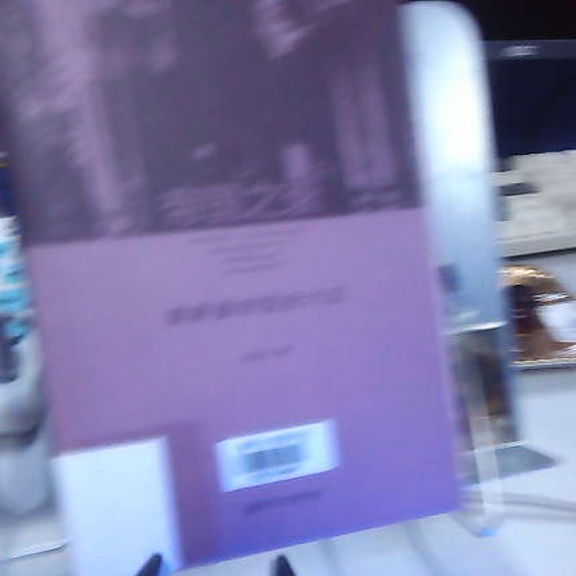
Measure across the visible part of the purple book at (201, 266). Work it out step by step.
Real size ≈ 13.5 cm
Endpoints: (35, 289), (424, 236)
Size in the image = sqrt((424 - 35)^2 + (289 - 236)^2) = 393 px
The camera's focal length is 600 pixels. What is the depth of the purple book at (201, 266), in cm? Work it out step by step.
Distance = focal length * real size / size in the image = 600 * 13.5 / 393 = 20.6 cm
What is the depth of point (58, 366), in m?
0.195
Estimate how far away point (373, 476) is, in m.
0.221
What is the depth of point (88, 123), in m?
0.194
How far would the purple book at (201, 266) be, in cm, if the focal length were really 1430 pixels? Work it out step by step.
Distance = focal length * real size / size in the image = 1430 * 13.5 / 393 = 49.1 cm
